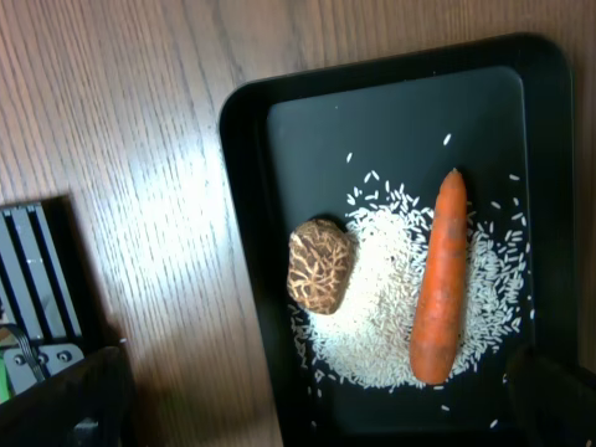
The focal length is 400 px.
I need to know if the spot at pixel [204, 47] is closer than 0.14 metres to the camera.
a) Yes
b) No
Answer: b
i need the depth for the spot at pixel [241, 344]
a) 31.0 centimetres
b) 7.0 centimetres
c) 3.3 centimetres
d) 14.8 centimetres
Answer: a
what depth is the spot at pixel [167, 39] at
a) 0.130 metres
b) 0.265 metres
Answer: b
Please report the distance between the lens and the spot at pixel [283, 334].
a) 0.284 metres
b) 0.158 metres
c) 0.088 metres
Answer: a
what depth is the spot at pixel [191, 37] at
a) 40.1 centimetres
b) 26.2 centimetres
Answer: b
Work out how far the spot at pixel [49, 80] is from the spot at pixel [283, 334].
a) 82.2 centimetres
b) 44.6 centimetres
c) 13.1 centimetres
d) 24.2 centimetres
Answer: d
